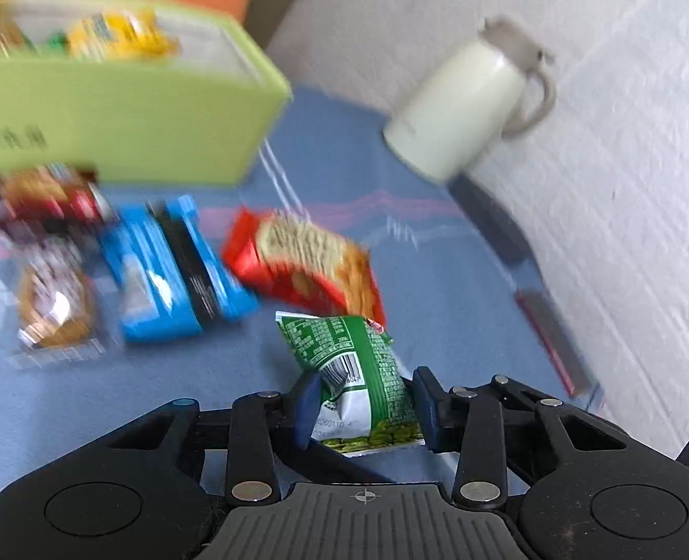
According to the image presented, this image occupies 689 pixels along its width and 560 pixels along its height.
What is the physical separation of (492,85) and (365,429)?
1.585 ft

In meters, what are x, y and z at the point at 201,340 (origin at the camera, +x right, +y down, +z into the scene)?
(-0.078, 0.032, 0.199)

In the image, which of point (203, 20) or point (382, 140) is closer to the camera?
point (203, 20)

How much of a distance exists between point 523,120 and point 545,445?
1.641 ft

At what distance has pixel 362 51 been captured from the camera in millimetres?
752

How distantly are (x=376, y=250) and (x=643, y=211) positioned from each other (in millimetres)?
397

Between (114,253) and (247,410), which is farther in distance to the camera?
(114,253)

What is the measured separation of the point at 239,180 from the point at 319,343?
0.18 metres

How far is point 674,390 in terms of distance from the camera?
0.39 meters

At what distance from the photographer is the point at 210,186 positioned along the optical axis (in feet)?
0.90

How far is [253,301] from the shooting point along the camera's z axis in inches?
8.01

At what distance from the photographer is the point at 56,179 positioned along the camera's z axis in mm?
165

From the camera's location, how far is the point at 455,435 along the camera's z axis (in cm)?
10.2

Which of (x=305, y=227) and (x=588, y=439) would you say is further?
(x=305, y=227)

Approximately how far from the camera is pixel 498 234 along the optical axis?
1.703 ft

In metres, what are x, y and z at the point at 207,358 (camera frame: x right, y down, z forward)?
(-0.073, 0.041, 0.194)

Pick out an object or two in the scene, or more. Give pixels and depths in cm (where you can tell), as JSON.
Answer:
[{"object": "blue packet", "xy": [174, 273], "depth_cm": 18.5}, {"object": "red cracker packet", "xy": [305, 269], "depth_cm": 22.0}, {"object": "white jug", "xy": [466, 107], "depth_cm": 47.3}, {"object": "green pea snack packet", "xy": [362, 383], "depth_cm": 14.6}, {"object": "clear-wrapped cake", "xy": [55, 300]}, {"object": "light green box", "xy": [102, 117], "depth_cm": 17.6}]

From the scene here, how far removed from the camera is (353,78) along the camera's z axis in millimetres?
777
